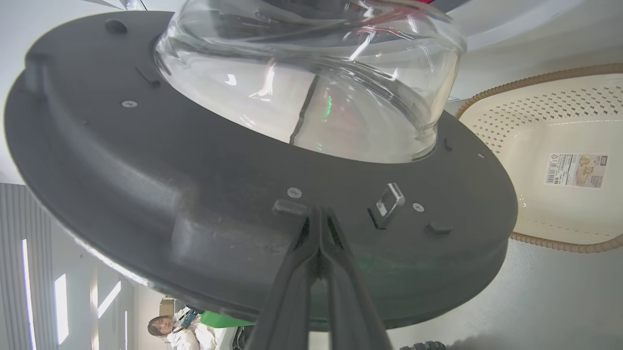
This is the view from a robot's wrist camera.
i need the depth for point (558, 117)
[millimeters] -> The estimated depth of point (558, 117) from the camera is 386 mm.
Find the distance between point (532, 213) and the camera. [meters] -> Measured from the camera, point (532, 213) is 0.397 m away.
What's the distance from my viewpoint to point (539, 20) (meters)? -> The estimated depth of point (539, 20) from the camera is 0.254 m.
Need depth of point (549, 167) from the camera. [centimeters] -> The depth of point (549, 167) is 39.8 cm.
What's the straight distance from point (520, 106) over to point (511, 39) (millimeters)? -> The direct distance between point (520, 106) and point (511, 39) works out to 164 mm.
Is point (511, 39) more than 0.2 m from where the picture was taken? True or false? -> true
